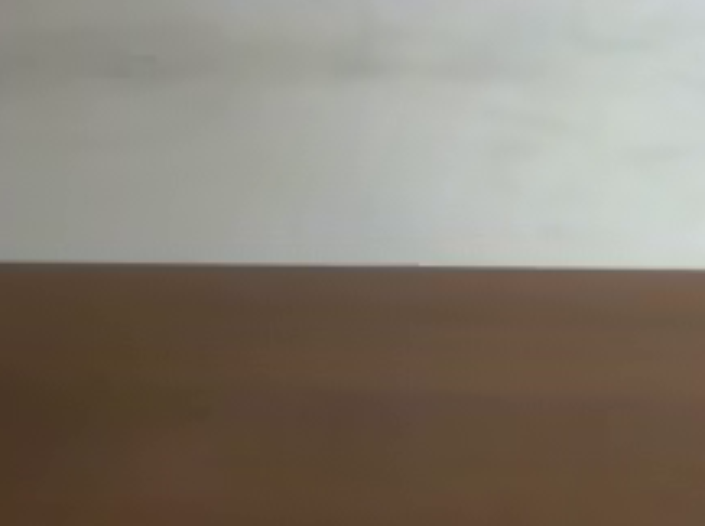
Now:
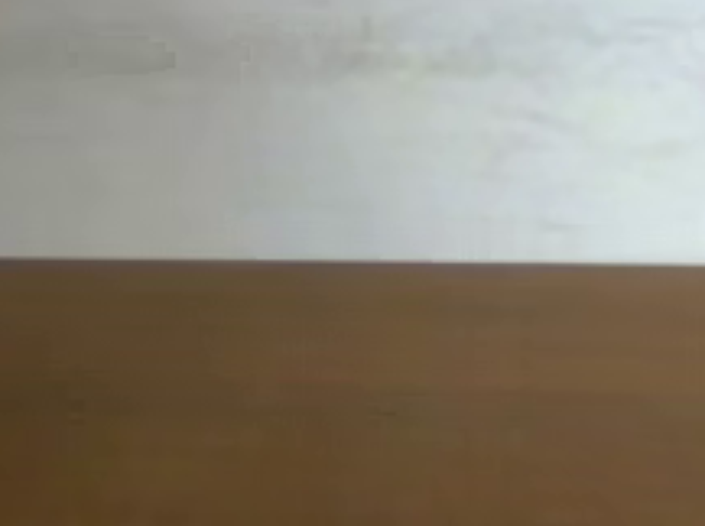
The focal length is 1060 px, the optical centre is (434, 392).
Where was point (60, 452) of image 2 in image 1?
[59, 457]
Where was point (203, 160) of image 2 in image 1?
[202, 164]
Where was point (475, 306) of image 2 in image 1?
[475, 310]
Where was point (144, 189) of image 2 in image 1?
[144, 194]
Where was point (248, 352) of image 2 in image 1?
[248, 356]
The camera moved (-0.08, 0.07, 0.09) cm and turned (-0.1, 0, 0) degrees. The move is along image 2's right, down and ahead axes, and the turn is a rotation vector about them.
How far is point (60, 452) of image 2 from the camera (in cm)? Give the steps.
Match in image 1: (59, 457)
Lens distortion: small
Corrected for the turn = (59, 457) rotated by (0.1, 0, 0) degrees = (59, 455)
Parallax in y = 455 - 452 = 3 px, too small to triangulate
Estimated depth ≈ 47.9 cm
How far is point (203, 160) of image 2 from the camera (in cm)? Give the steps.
Match in image 1: (202, 164)
Lens distortion: small
Corrected for the turn = (202, 164) rotated by (0.1, 0, 0) degrees = (202, 162)
Parallax in y = 162 - 160 = 2 px, too small to triangulate
Estimated depth ≈ 63.3 cm
